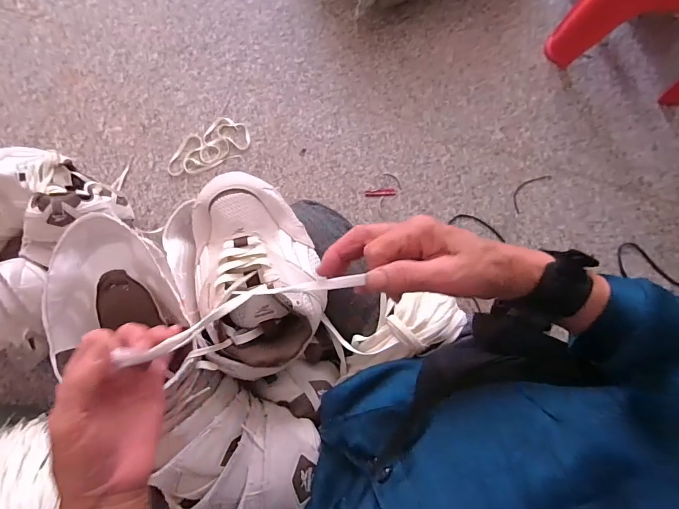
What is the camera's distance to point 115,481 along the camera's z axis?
257mm

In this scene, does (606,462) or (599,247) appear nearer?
(606,462)

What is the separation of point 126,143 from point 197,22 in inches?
14.77

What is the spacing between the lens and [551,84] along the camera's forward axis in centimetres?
99.4

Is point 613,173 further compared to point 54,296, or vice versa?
point 613,173

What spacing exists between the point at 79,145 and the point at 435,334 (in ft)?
3.18

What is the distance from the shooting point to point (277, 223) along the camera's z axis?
0.43 meters

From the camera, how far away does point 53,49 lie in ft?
3.15

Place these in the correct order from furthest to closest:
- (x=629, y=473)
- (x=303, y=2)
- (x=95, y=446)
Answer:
(x=303, y=2)
(x=95, y=446)
(x=629, y=473)

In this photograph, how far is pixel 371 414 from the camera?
1.229ft

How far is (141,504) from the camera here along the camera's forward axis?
0.28m

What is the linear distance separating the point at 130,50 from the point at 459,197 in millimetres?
918

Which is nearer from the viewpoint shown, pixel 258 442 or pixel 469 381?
pixel 469 381

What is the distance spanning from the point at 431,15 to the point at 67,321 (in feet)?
3.62

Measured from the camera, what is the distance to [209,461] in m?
0.39

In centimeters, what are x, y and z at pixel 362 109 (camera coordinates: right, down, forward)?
(5.5, -36.3, 96.7)

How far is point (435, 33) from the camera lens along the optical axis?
1040mm

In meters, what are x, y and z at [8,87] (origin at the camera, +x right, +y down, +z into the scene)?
(-0.859, -0.434, 0.941)

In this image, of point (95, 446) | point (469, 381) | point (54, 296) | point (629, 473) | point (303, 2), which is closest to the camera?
point (629, 473)

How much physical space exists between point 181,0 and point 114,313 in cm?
95.8

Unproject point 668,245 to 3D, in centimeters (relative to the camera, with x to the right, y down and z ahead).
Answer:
(75.4, -2.1, 93.6)

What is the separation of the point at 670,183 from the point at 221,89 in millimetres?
1107

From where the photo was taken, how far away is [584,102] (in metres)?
1.00
